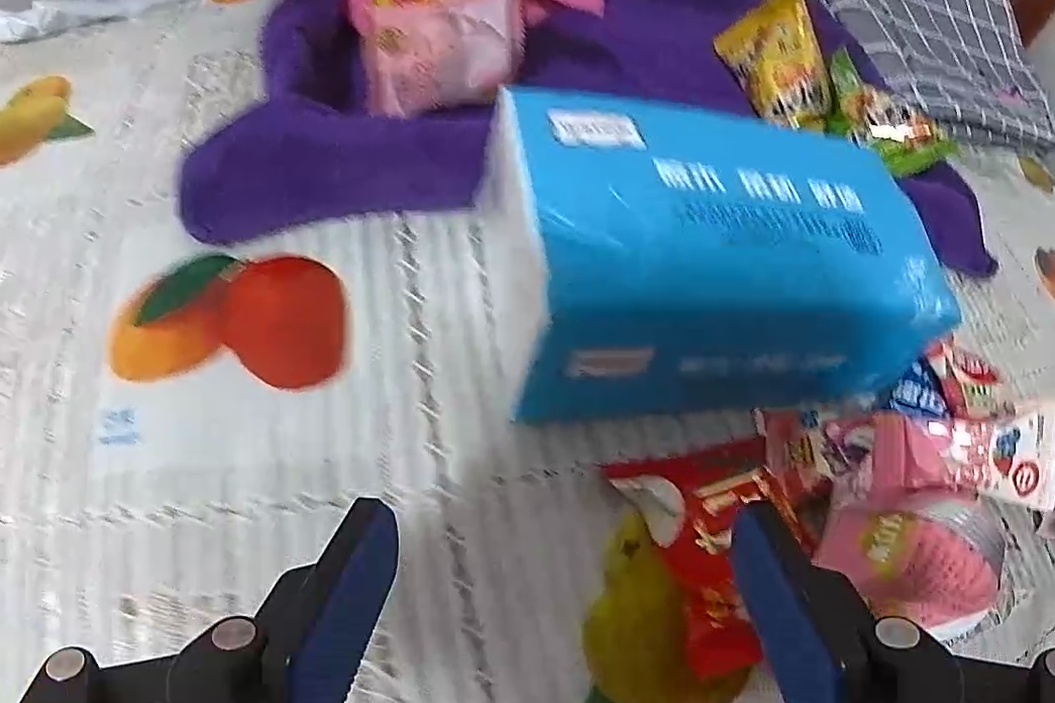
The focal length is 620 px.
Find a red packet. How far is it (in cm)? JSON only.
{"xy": [707, 560], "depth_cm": 15.6}
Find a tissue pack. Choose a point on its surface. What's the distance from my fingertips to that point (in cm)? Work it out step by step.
Where the fingertips would meet: pixel (560, 512), depth ≈ 13.1 cm
Tissue pack: pixel (727, 257), depth ≈ 16.0 cm
Ahead = object depth − fingertip depth = 16.0 − 13.1 = 2.9 cm
Right of the fingertips ≈ 4.4 cm
Down from the fingertips ≈ -6.0 cm
Distance = √(ahead² + right² + down²) = √(2.9² + 4.4² + (-6.0)²) = 8.0 cm
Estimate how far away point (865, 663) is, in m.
0.067
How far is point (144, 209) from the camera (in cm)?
18.9
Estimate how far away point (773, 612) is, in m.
0.088
